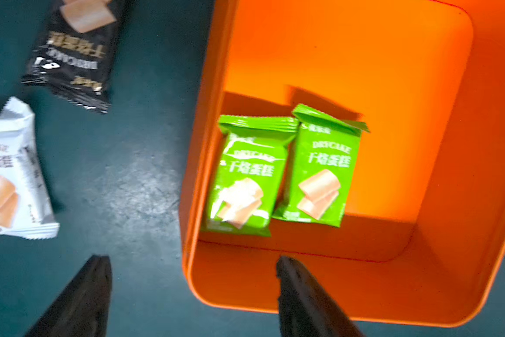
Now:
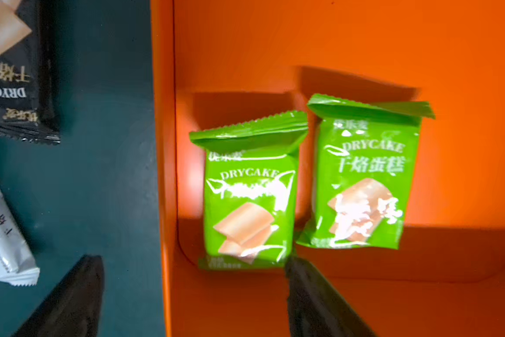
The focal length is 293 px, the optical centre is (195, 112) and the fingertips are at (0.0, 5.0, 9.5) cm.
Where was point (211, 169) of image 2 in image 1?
[229, 147]
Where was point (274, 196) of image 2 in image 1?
[266, 176]
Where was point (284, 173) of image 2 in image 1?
[277, 159]
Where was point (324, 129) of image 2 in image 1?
[302, 130]
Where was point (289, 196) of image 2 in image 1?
[276, 177]
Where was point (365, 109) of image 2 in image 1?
[329, 120]
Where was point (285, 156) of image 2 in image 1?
[280, 146]
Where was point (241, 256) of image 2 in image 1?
[233, 221]
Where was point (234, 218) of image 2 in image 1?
[236, 188]
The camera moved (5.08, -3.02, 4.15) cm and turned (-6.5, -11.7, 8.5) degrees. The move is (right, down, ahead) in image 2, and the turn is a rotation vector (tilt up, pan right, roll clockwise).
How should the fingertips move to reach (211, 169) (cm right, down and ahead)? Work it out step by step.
Same point in image 1: (229, 147)
Lens distortion: small
Without the rotation = (229, 147) rotated by (6.5, 11.7, -8.5) degrees = (294, 104)
Disparity in x = 294 - 211 = 83 px
Pixels from centre = 294 - 195 = 99 px
Depth = (focal length * move right - pixels from centre * move ahead) / disparity = (293 * 5.08 - 99 * 4.15) / 83 = (1488.44 - 410.85) / 83 = 1077.59 / 83 = 13.0 cm
Right of the camera = (x - centre x) * depth / focal length = (211 - 195) * 13.0 / 293 = 0.7 cm
Down from the camera = (y - centre y) * depth / focal length = (169 - 112) * 13.0 / 293 = 2.5 cm
Offset = (right, down, depth) - fingertips = (0.7, 2.5, 13.0) - (0.0, 5.0, 9.5) = (0.7, -2.5, 3.5) cm
Between the fingers? no
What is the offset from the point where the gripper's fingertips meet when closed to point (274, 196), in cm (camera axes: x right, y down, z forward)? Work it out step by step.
Same point in image 1: (266, 176)
Lens distortion: small
Without the rotation = (266, 176) rotated by (6.5, 11.7, -8.5) degrees = (339, 129)
Disparity in y = 129 - 196 = -67 px
Pixels from centre = 129 - 112 = 17 px
Depth = (focal length * move down - pixels from centre * move ahead) / disparity = (293 * (-3.02) - 17 * 4.15) / (-67) = (-884.86 - 70.55) / (-67) = -955.41 / (-67) = 14.3 cm
Right of the camera: about 3.9 cm
Down from the camera: about 3.8 cm
Offset = (right, down, depth) - fingertips = (3.9, 3.8, 14.3) - (0.0, 5.0, 9.5) = (3.9, -1.2, 4.8) cm
Between the fingers? no
